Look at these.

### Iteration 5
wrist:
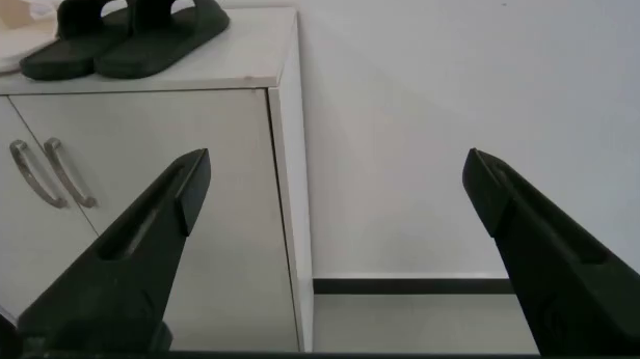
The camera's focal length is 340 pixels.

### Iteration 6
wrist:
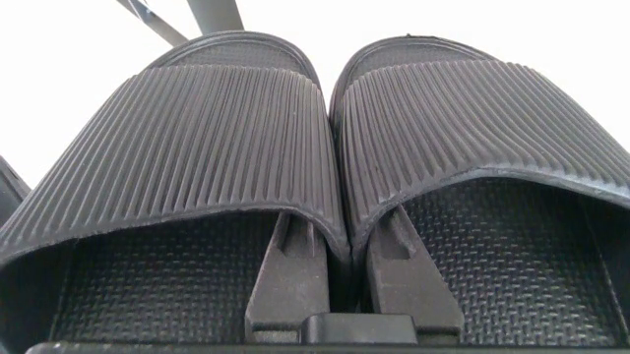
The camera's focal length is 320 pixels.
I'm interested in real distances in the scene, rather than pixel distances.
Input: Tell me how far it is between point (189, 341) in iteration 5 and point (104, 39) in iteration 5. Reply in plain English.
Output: I get 22 inches.
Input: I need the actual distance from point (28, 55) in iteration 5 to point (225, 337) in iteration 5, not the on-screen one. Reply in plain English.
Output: Looks like 21 inches.
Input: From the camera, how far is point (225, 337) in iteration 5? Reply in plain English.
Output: About 26 inches from the camera.
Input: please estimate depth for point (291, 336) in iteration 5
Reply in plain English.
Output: Around 25 inches.
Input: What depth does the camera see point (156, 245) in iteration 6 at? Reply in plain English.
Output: Estimated at 4 inches.
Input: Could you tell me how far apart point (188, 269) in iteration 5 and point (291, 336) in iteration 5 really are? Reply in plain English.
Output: Roughly 10 inches.
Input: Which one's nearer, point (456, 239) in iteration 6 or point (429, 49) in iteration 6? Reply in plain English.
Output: Looks like point (456, 239) in iteration 6.
